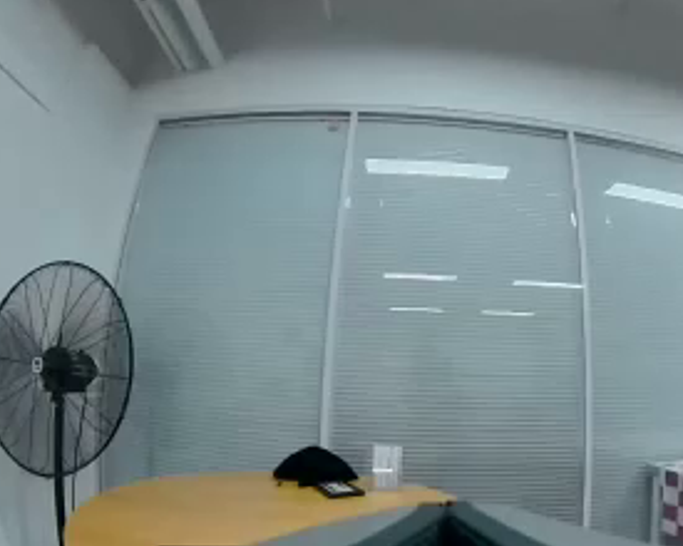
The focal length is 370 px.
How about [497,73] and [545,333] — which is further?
[497,73]

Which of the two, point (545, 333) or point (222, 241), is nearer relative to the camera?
point (545, 333)

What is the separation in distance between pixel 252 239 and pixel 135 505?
3.824 ft

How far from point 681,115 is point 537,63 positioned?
976 millimetres

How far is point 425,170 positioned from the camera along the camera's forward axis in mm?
1709

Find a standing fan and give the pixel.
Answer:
(55, 366)

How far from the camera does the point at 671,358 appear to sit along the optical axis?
4.089ft

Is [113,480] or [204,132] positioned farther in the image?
[204,132]

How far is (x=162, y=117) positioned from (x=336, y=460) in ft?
6.364

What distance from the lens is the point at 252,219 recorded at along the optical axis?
1.751 m

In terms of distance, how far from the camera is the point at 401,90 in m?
1.873

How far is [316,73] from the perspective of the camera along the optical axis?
6.482ft

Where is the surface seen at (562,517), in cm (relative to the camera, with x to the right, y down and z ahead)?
(85.7, 99.4, 113.1)

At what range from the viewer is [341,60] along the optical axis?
1.985 metres

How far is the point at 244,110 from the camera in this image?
1938 mm

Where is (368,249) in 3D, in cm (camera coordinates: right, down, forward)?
(11.4, -10.2, 161.9)

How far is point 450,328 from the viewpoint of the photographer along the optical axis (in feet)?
4.783

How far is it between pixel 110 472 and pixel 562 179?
8.228 ft
